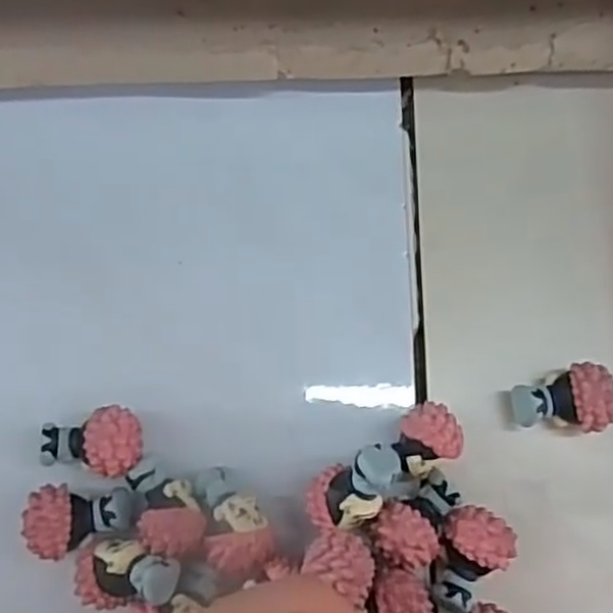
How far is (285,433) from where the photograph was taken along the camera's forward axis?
9.01 inches

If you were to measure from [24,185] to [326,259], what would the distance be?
0.339 ft

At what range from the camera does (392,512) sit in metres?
0.21

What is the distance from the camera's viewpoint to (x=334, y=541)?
0.653ft

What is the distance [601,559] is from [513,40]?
0.532ft

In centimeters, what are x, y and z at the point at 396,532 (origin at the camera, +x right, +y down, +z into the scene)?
(2.5, 6.2, 20.7)

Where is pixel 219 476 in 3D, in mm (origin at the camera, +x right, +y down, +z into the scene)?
(-25, 49, 217)

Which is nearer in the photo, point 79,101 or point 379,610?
point 379,610

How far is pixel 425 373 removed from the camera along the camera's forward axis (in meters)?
0.24

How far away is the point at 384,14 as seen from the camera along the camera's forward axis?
0.24m

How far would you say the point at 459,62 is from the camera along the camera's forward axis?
241mm

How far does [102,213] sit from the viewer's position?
24.4cm

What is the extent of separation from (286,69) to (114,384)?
0.374ft

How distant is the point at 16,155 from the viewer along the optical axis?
0.807ft

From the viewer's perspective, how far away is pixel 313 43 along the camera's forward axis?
0.24 m

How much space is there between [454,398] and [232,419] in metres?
0.07

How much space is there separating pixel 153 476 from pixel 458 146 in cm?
14.5

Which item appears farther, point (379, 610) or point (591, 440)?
point (591, 440)

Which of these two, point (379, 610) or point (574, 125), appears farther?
point (574, 125)

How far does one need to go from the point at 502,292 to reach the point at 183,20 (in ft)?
0.44

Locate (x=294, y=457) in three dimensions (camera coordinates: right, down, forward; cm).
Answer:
(-0.4, 4.6, 22.7)
